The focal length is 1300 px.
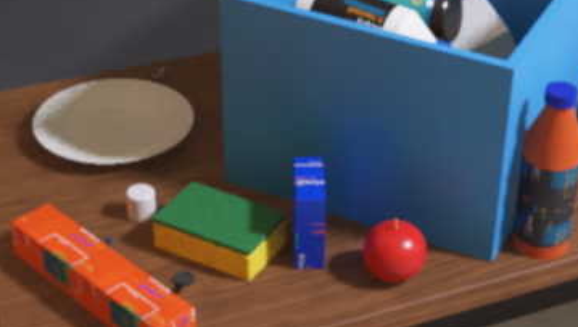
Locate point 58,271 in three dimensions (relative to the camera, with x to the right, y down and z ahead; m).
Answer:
(-0.212, 0.100, 1.228)

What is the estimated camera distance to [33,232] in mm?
1247

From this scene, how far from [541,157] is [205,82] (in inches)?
19.11

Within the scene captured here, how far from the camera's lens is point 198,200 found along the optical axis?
1.295m

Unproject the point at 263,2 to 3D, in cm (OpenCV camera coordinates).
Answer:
(-2.4, -15.3, 124.8)

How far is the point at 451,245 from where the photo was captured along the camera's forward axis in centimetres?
128.6

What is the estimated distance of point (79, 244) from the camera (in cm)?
123.3

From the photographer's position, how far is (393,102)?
4.035ft

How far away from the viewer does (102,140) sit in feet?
4.727

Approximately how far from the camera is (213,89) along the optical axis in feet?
5.050

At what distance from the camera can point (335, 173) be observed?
51.53 inches
